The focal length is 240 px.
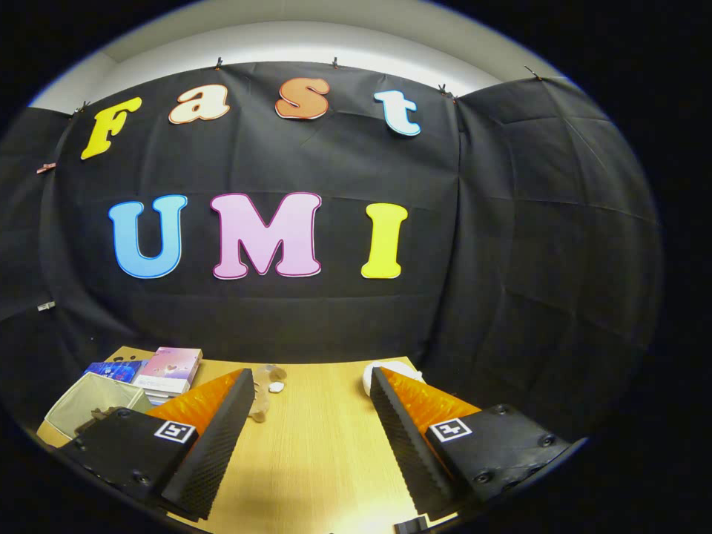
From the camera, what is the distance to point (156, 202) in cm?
59.0

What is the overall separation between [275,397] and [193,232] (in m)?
0.644

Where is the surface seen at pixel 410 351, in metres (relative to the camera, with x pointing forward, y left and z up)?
(1.071, -0.270, -0.449)

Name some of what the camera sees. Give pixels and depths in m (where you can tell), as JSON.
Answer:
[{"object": "fabric bin", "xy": [92, 404]}, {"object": "square coded marker", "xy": [175, 432], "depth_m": 0.047}, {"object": "pink box", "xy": [171, 367], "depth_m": 0.470}, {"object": "tabletop", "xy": [311, 445], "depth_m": 0.398}]

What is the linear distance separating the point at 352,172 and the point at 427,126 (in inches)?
18.61

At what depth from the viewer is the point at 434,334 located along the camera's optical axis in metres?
1.103

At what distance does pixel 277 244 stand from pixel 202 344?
51.9 centimetres

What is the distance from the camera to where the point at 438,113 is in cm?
87.6

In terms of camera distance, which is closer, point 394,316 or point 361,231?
point 361,231

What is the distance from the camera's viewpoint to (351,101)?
29.51 inches

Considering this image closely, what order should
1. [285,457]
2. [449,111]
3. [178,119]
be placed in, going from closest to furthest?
[285,457] → [178,119] → [449,111]

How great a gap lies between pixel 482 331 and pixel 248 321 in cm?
93.9

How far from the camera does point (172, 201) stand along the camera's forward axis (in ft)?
2.012

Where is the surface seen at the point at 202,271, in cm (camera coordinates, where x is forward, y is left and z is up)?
(69.3, 50.7, -1.4)

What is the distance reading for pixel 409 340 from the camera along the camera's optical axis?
41.40 inches

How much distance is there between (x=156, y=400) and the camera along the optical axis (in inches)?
14.35

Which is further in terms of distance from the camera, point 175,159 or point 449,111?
point 449,111

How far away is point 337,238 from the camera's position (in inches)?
32.90
